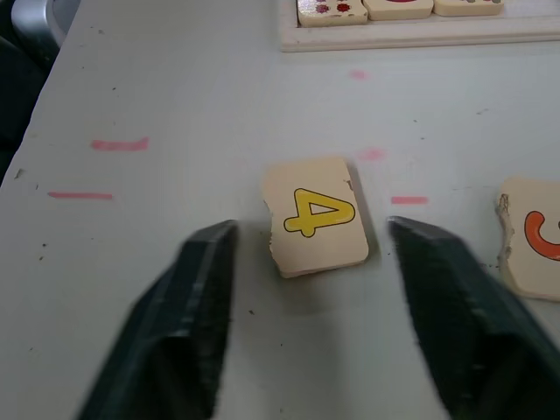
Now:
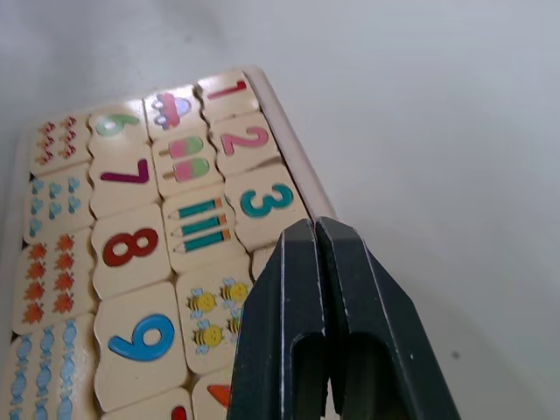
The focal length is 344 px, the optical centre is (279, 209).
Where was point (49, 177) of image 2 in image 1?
out of view
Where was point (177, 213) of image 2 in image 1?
out of view
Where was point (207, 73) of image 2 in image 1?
out of view
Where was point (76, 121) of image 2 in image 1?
out of view
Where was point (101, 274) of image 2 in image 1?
out of view
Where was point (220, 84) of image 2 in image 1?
out of view
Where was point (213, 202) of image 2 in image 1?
out of view
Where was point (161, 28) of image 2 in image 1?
out of view
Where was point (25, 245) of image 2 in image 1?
out of view
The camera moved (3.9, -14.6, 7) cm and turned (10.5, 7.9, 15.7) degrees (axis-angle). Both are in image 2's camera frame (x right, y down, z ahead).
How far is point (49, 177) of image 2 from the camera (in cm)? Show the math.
Match in image 1: out of view, so can't triangulate
Depth ≈ 15.5 cm
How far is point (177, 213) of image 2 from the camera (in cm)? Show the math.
Match in image 1: out of view, so can't triangulate
Depth ≈ 13.7 cm
